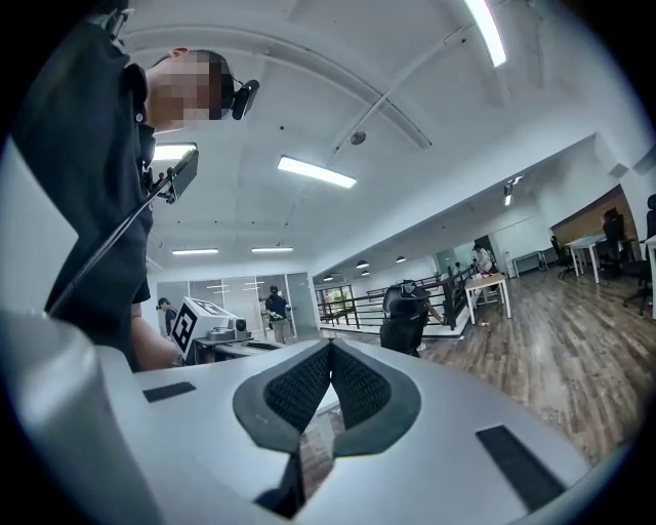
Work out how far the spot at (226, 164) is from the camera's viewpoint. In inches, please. Estimated at 77.7 inches.
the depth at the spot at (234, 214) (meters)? About 3.108 meters from the camera.
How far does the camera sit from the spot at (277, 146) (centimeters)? That's 195.7 centimeters.
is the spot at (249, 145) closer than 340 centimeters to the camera Yes
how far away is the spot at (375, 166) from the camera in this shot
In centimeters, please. The spot at (375, 166) sits about 261.2 centimeters away.
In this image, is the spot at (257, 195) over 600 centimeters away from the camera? No
